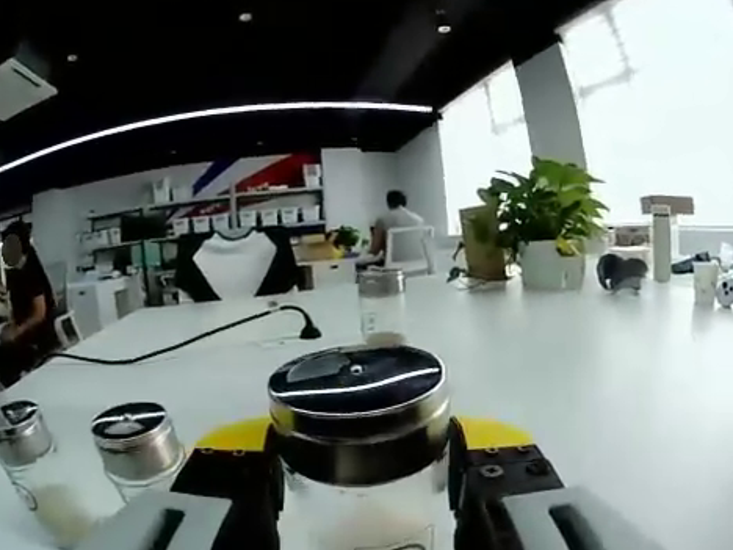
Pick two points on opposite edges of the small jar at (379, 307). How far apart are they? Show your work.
Actual span ≈ 4.9 cm
Edge pixels: (361, 307), (404, 307)
Span in the image = 404 - 361 = 43 px
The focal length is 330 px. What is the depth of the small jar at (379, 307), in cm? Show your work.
Depth = focal length * actual span / span in the image = 330 * 4.9 / 43 = 37.6 cm
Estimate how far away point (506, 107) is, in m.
2.904
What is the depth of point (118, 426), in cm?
10.6
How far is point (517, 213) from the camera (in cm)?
82.9
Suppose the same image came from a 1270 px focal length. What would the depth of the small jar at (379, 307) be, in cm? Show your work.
Depth = focal length * actual span / span in the image = 1270 * 4.9 / 43 = 144.7 cm
